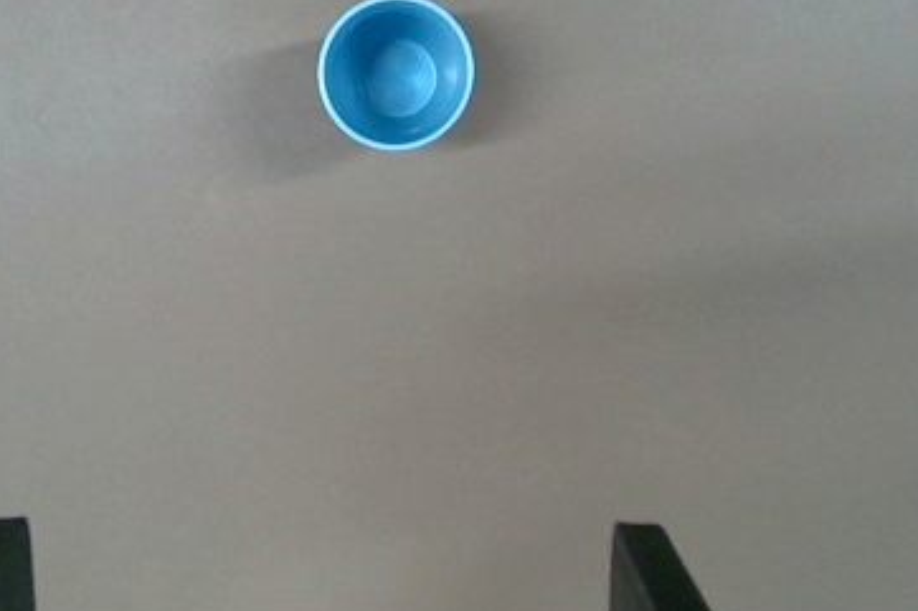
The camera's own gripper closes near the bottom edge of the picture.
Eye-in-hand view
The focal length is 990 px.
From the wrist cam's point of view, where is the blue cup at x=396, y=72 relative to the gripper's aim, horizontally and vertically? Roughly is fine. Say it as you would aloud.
Right: eighteen millimetres / up: one hundred seven millimetres.
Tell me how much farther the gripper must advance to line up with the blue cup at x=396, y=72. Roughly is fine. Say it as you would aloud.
Four hundred thirty-two millimetres.
